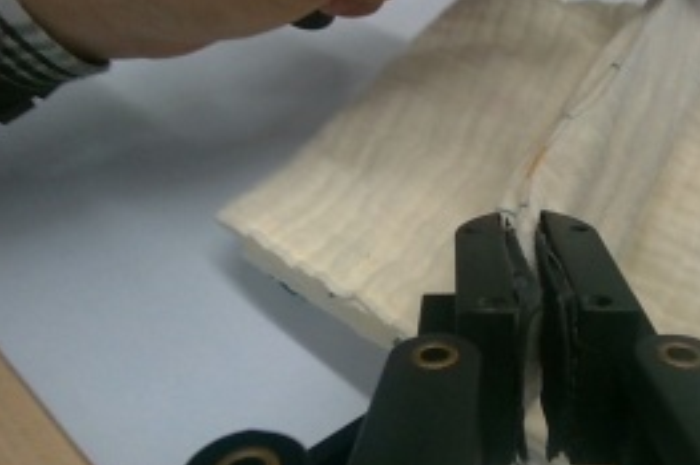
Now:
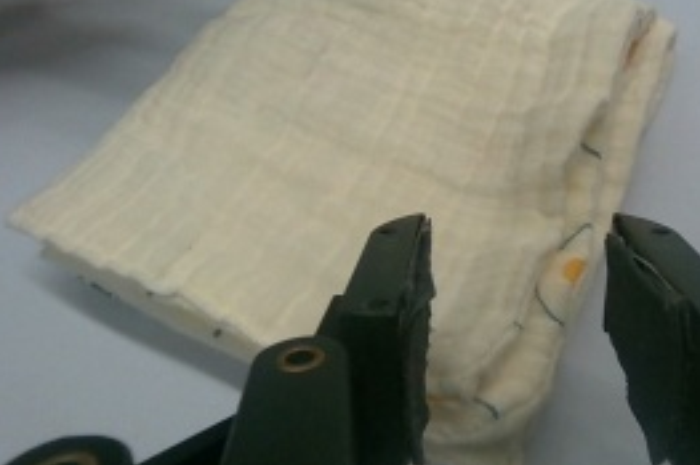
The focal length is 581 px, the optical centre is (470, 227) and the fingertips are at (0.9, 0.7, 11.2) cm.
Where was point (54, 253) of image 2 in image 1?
[255, 250]
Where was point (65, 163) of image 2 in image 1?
[270, 171]
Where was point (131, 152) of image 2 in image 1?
[323, 165]
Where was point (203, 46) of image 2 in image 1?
[385, 77]
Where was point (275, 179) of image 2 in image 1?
[444, 194]
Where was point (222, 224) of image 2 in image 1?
[396, 234]
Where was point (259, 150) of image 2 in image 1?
[429, 167]
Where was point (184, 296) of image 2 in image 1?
[360, 299]
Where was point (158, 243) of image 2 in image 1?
[341, 247]
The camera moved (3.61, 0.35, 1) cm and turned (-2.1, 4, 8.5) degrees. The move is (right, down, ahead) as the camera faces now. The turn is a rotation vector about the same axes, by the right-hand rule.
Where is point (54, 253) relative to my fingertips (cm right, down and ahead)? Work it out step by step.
In image 1: (255, 250)
Lens distortion: small
Corrected for the turn = (255, 250) rotated by (2.1, -4, -8.5) degrees = (213, 265)
Shift in x = 213 - 54 = 159 px
Pixels from centre = 213 - 470 = -257 px
Depth = (focal length * move right - pixels from centre * move ahead) / shift = (581 * 3.61 - (-257) * 1) / 159 = (2097.41 - (-257)) / 159 = 2354.41 / 159 = 14.8 cm
Right of the camera = (x - centre x) * depth / focal length = (54 - 470) * 14.8 / 581 = -10.6 cm
Down from the camera = (y - centre y) * depth / focal length = (253 - 227) * 14.8 / 581 = 0.7 cm
Offset = (right, down, depth) - fingertips = (-10.6, 0.7, 14.8) - (0.9, 0.7, 11.2) = (-11.5, 0.0, 3.6) cm
If I closed now, would that point be between the fingertips? no
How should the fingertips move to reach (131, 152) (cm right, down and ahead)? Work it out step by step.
In image 1: (323, 165)
Lens distortion: small
Corrected for the turn = (323, 165) rotated by (2.1, -4, -8.5) degrees = (269, 168)
Shift in x = 269 - 131 = 138 px
Pixels from centre = 269 - 470 = -201 px
Depth = (focal length * move right - pixels from centre * move ahead) / shift = (581 * 3.61 - (-201) * 1) / 138 = (2097.41 - (-201)) / 138 = 2298.41 / 138 = 16.7 cm
Right of the camera = (x - centre x) * depth / focal length = (131 - 470) * 16.7 / 581 = -9.7 cm
Down from the camera = (y - centre y) * depth / focal length = (152 - 227) * 16.7 / 581 = -2.2 cm
Offset = (right, down, depth) - fingertips = (-9.7, -2.2, 16.7) - (0.9, 0.7, 11.2) = (-10.6, -2.9, 5.5) cm
If I closed now, would that point be between the fingertips? no
